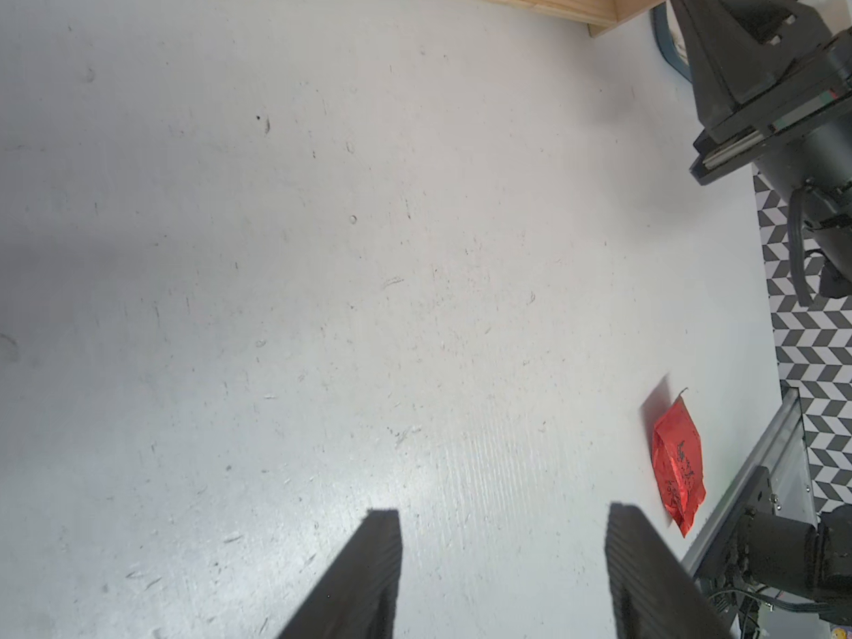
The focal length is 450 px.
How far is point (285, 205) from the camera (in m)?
0.184
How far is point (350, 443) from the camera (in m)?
0.195
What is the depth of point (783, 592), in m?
0.418
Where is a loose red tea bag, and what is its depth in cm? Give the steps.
Location: (677, 462)
Edges: (671, 405), (685, 537)
Span in pixels = sqrt((685 - 671)**2 + (537 - 405)**2) = 133 px
Physical span ~ 10.4 cm
Distance from the camera = focal length * physical span / span in pixels = 450 * 10.4 / 133 = 35.2 cm
